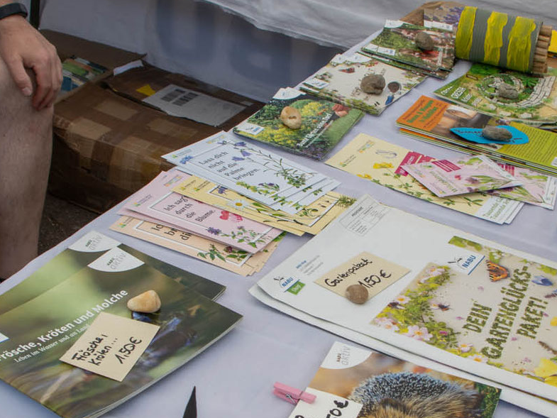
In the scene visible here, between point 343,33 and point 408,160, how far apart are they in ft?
4.02

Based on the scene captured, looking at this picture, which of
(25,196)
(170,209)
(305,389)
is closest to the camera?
(305,389)

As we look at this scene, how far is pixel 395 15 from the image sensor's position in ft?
8.38

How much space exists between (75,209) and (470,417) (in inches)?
77.0

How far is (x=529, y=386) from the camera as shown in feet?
3.54

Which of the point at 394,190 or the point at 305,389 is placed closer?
the point at 305,389

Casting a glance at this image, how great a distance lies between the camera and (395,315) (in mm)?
1176

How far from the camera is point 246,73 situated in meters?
3.17

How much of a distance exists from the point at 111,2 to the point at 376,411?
2.58 m

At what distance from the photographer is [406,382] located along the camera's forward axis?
1.07 metres

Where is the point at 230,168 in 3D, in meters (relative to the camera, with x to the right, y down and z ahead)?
(-0.07, -0.06, 1.45)

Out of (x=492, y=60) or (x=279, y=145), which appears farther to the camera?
(x=492, y=60)

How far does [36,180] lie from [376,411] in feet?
4.13

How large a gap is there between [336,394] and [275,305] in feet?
0.57

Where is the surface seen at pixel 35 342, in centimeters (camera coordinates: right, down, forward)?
(-28, 15, 107)

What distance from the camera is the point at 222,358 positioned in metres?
1.10

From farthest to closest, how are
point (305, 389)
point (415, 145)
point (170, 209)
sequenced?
point (415, 145)
point (170, 209)
point (305, 389)

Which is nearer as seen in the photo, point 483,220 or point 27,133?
point 483,220

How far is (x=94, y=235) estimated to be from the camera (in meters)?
1.27

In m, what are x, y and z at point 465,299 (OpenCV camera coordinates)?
(0.25, 0.12, 1.21)

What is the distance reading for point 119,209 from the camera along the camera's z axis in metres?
1.34

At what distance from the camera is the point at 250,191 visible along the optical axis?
139 centimetres

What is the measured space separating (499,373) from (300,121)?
0.65 meters
